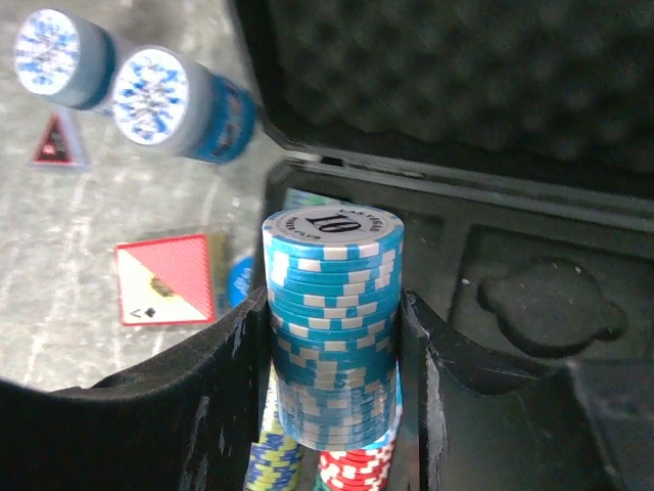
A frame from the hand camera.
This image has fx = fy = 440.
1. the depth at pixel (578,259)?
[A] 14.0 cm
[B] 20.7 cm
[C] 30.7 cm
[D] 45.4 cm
[B] 20.7 cm
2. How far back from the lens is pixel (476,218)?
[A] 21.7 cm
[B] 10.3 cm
[A] 21.7 cm
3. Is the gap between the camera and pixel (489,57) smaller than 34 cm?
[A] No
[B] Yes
[B] Yes
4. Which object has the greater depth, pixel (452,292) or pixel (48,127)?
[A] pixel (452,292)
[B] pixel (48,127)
[B] pixel (48,127)
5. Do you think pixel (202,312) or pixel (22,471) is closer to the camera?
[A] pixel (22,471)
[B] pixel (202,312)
[A] pixel (22,471)
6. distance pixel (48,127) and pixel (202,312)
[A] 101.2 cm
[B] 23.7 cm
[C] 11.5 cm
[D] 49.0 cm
[B] 23.7 cm
